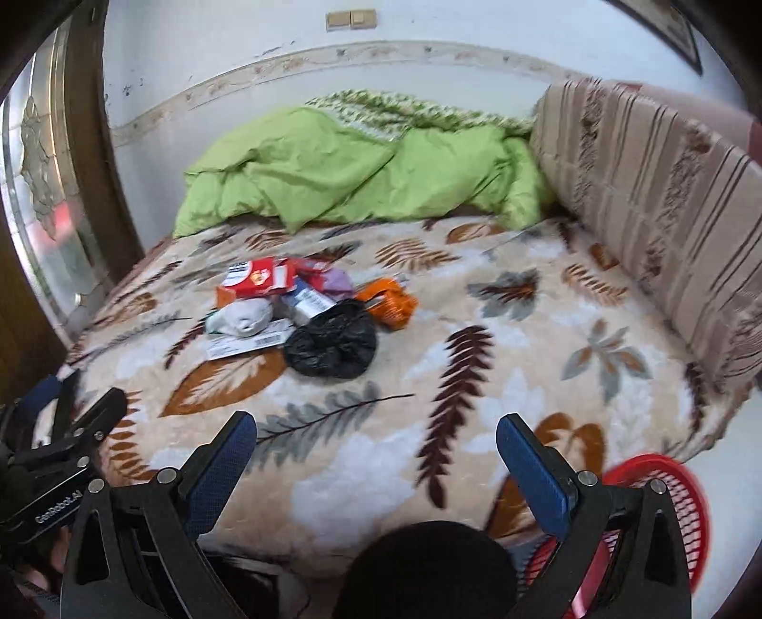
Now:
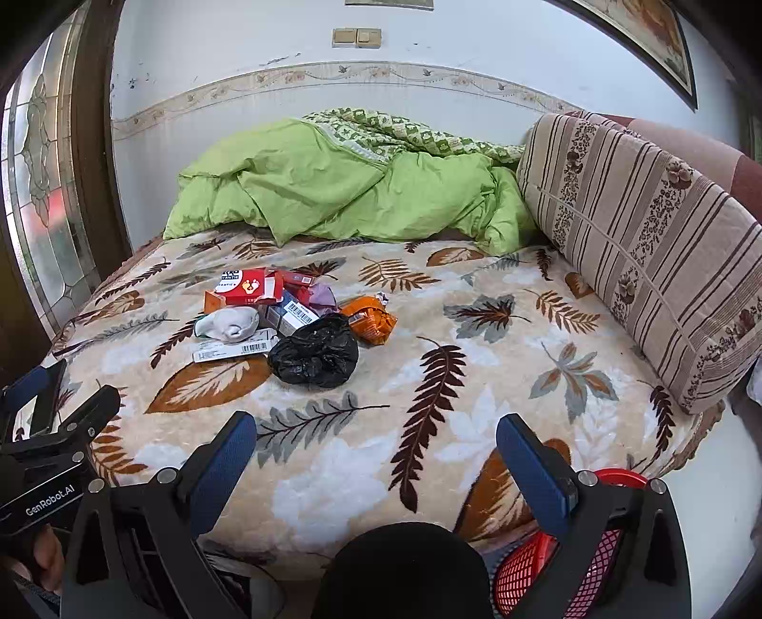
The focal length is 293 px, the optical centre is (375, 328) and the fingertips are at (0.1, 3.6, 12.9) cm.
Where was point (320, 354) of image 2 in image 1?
[336, 343]
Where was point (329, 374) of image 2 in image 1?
[348, 364]
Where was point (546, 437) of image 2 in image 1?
[580, 423]
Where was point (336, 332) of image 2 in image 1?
[353, 319]
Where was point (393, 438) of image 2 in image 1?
[419, 431]
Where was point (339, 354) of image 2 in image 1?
[357, 341]
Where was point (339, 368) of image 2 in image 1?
[358, 357]
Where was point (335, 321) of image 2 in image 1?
[351, 307]
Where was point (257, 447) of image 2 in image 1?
[273, 447]
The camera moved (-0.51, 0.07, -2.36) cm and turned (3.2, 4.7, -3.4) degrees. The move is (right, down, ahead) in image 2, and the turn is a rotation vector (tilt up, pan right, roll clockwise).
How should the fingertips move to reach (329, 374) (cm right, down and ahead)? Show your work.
Same point in image 1: (348, 364)
Lens distortion: small
Without the rotation = (348, 364) rotated by (-3.2, -4.7, 3.4) degrees = (321, 379)
Parallax in x = 321 - 329 = -8 px, too small to triangulate
Depth ~ 31.9 cm
Right of the camera = (x - centre x) * depth / focal length = (329 - 375) * 31.9 / 293 = -5.0 cm
Down from the camera = (y - centre y) * depth / focal length = (374 - 328) * 31.9 / 293 = 5.0 cm
From the fingertips = (right, down, depth) - fingertips = (-5.0, 5.0, 31.9) - (0.1, 3.6, 12.9) = (-5.1, 1.4, 19.0) cm
Would closing now pinch that exact spot? no
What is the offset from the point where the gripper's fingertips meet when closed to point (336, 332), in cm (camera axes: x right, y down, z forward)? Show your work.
Same point in image 1: (353, 319)
Lens distortion: small
Without the rotation = (353, 319) rotated by (-3.2, -4.7, 3.4) degrees = (329, 333)
Parallax in x = 329 - 336 = -7 px, too small to triangulate
Depth ~ 34.5 cm
Right of the camera = (x - centre x) * depth / focal length = (336 - 375) * 34.5 / 293 = -4.6 cm
Down from the camera = (y - centre y) * depth / focal length = (332 - 328) * 34.5 / 293 = 0.5 cm
From the fingertips = (right, down, depth) - fingertips = (-4.6, 0.5, 34.5) - (0.1, 3.6, 12.9) = (-4.7, -3.1, 21.6) cm
Would closing now pinch that exact spot? no
